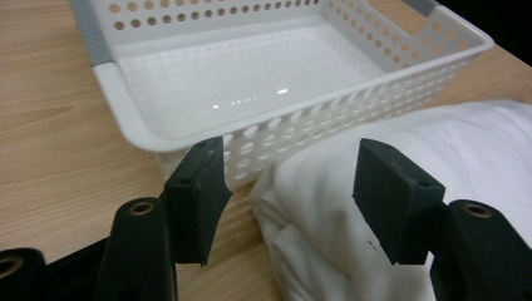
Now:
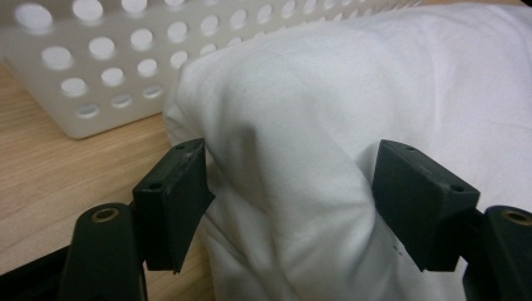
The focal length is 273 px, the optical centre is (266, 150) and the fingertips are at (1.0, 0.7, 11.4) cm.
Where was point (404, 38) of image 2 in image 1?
[437, 138]
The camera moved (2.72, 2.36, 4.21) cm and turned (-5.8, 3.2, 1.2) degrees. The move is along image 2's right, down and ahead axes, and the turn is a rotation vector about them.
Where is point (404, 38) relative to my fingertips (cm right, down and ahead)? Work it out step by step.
In image 1: (437, 138)
Lens distortion: small
With the camera's turn undone = (437, 138) rotated by (5.8, -3.2, -1.2) degrees = (417, 108)
Shift in y = 108 − 38 = 70 px
Pixels from centre = 108 − 150 = -42 px
Depth = (focal length × move down − pixels from centre × move ahead) / shift = (273 × 2.36 − (-42) × 4.21) / 70 = (644.28 − (-176.82)) / 70 = 821.1 / 70 = 11.7 cm
Right of the camera = (x − centre x) × depth / focal length = (404 − 266) × 11.7 / 273 = 5.9 cm
Down from the camera = (y − centre y) × depth / focal length = (38 − 150) × 11.7 / 273 = -4.8 cm
Offset = (right, down, depth) − fingertips = (5.9, -4.8, 11.7) − (1.0, 0.7, 11.4) = (4.9, -5.5, 0.3) cm
Between the fingers? no
